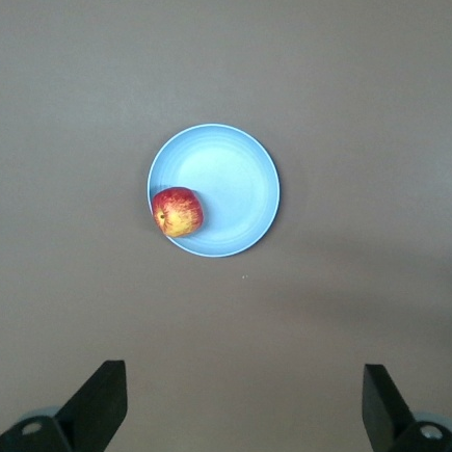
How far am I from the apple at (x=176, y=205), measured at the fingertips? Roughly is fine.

43 cm

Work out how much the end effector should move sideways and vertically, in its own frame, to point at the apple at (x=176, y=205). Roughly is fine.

left by 12 cm and up by 7 cm

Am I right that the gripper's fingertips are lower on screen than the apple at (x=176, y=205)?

yes

